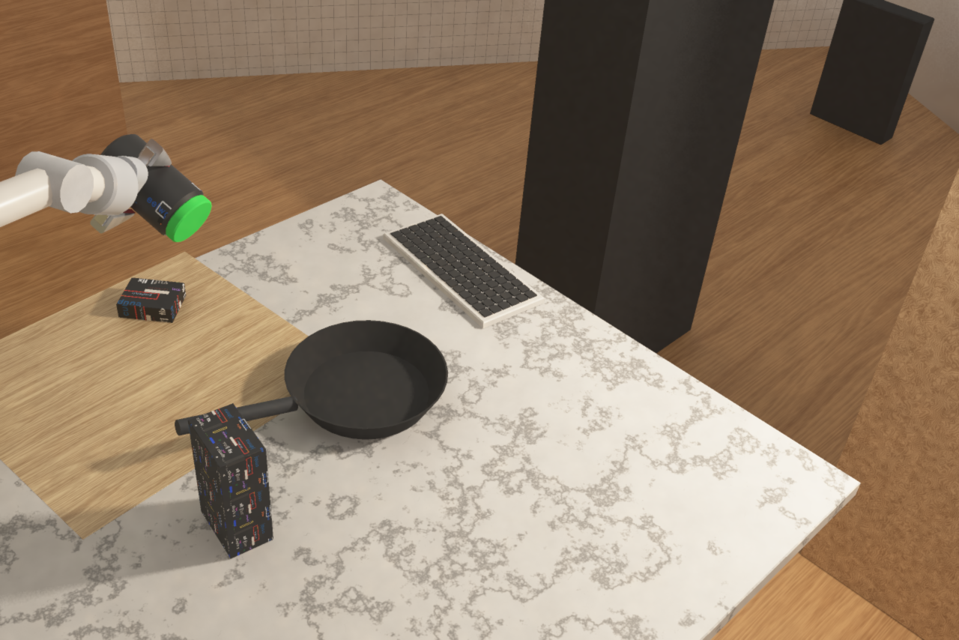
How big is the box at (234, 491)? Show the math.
True size: about 19.0 cm
Edges: (222, 407), (244, 552)
Apparent size = sqrt((244 - 222)^2 + (552 - 407)^2) = 147 px
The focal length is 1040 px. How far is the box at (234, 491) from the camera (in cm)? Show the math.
Distance from the camera = focal length * true size / apparent size = 1040 * 19.0 / 147 = 134.4 cm
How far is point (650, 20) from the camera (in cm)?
210.0
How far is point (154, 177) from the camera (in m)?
1.377
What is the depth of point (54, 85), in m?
3.275
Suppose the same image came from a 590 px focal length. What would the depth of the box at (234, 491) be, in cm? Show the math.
Distance from the camera = focal length * true size / apparent size = 590 * 19.0 / 147 = 76.3 cm
